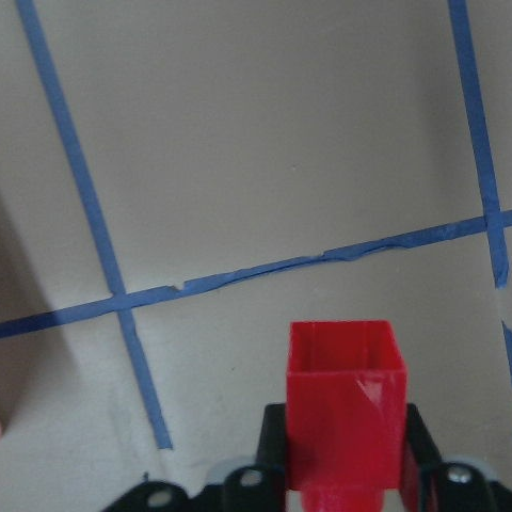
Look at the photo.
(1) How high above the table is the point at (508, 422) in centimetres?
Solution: 0.0 centimetres
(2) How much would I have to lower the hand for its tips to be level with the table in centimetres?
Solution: 14.8 centimetres
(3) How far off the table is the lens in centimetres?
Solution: 29.4 centimetres
